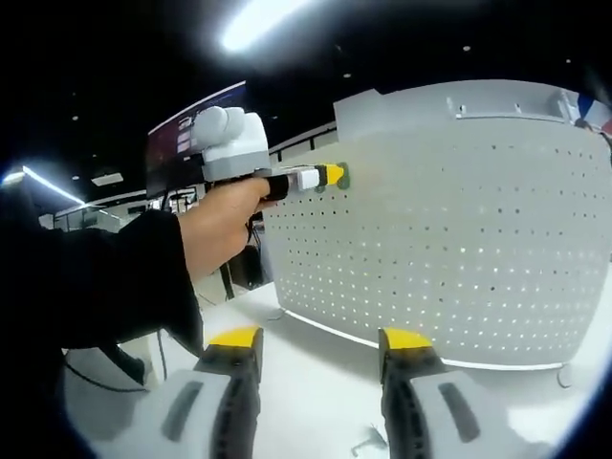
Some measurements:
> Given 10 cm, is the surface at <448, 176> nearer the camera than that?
Nope.
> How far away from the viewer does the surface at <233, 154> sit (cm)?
16.4 cm.
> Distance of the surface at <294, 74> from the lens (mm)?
2029 mm.
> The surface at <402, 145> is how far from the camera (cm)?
24.1 cm.
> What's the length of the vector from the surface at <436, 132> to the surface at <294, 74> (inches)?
107.5 in.
